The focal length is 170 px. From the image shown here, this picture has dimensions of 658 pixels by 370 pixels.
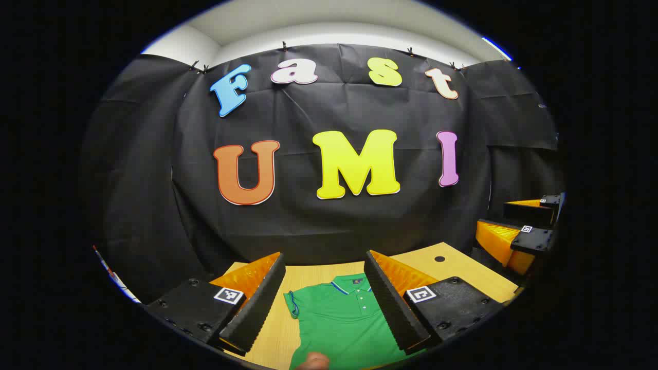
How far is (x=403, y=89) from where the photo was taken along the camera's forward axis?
643 millimetres

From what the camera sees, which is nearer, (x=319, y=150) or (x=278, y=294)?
(x=278, y=294)

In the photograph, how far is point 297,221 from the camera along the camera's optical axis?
2.072 feet

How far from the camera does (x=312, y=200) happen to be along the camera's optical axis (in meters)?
0.63

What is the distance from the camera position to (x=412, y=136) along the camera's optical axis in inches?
24.99

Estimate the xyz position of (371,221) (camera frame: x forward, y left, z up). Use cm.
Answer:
(63.2, -17.6, -15.6)

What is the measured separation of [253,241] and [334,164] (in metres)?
0.50

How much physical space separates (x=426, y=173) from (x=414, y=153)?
0.12m

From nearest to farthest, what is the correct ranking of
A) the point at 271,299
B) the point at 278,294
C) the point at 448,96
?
the point at 271,299 < the point at 278,294 < the point at 448,96

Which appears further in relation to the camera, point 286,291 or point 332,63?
point 332,63

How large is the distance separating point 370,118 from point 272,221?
63.8 cm

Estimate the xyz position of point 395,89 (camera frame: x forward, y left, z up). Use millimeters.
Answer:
(642, -344, 565)

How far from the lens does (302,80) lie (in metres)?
0.62

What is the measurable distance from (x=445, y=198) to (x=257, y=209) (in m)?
0.83

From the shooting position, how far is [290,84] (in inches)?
24.31

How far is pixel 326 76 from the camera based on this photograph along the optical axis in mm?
626

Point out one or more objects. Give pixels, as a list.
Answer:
- wooden table (457, 267)
- green shirt (342, 321)

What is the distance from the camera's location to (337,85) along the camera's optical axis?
62.7 cm
